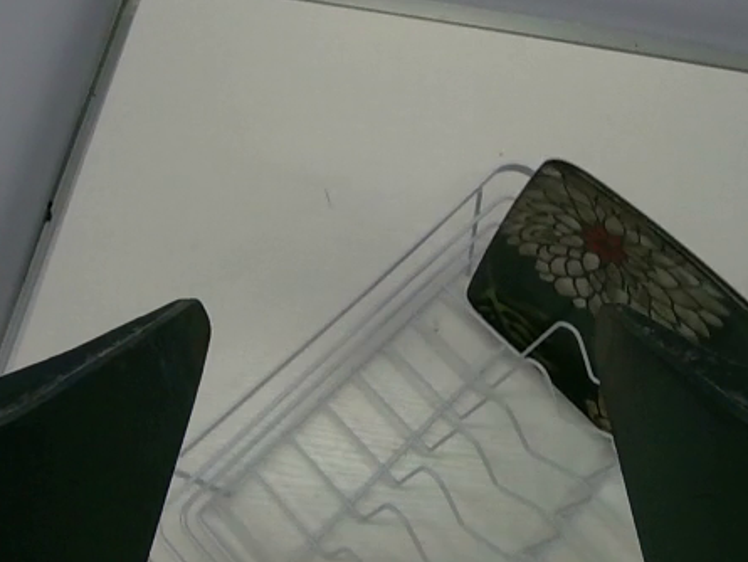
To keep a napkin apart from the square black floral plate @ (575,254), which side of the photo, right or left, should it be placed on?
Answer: Left.
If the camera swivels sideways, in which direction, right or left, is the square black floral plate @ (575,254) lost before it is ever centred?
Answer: Left.
